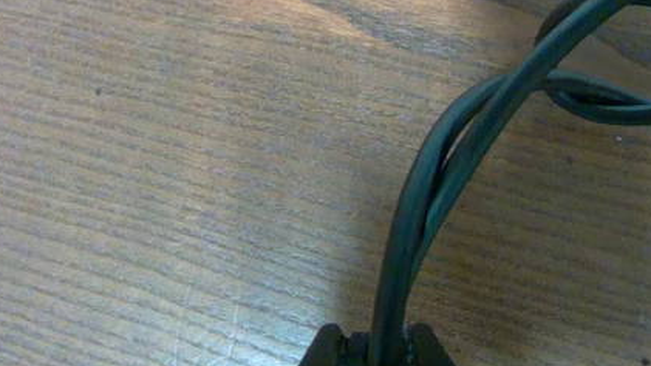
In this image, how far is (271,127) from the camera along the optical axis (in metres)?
0.138

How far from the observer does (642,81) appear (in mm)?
118

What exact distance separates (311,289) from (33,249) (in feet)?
0.262

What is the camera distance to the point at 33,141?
0.152m

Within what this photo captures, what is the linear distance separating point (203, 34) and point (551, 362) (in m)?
0.126

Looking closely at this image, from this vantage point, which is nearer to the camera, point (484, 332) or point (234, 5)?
point (484, 332)

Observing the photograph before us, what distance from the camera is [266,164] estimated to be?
5.38 inches

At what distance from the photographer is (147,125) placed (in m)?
0.145

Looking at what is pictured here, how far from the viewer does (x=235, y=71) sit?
14.2cm

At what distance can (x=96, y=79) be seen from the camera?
15.1cm

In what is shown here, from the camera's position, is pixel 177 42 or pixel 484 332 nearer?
pixel 484 332

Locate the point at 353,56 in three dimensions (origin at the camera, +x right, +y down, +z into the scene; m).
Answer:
(0.008, -0.034, 0.135)

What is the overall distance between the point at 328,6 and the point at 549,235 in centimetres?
8.4

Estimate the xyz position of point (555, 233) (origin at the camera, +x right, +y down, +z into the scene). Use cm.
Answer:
(5.7, 1.3, 11.8)

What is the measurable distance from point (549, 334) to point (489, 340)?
14mm

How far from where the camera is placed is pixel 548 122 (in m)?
0.122

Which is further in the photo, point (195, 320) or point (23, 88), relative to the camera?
point (23, 88)

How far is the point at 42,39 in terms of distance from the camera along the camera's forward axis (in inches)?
6.15

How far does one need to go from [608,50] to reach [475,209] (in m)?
0.053

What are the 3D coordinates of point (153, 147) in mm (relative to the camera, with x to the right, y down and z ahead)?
(-47, -10, 144)

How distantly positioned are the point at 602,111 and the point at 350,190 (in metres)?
0.065
